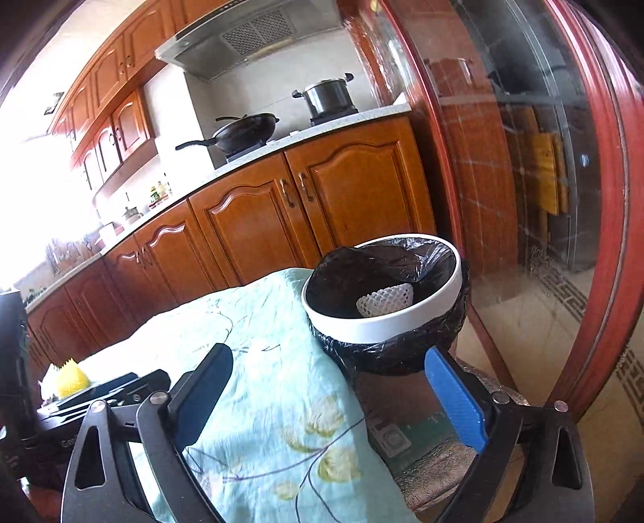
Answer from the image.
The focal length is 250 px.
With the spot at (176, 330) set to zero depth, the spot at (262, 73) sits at sixty-three centimetres.
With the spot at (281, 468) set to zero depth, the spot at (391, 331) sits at eight centimetres.
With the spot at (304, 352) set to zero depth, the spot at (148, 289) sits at eighty-eight centimetres.
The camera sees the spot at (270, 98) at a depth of one hundred twelve centimetres.
